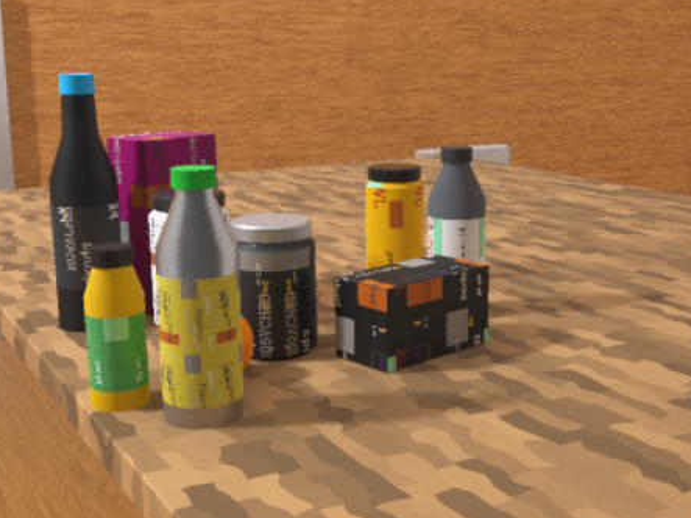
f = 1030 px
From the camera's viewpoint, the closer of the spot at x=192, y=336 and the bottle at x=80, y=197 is the spot at x=192, y=336.
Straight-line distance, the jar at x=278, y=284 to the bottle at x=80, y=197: 215 mm.
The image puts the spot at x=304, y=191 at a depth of 1777 mm.
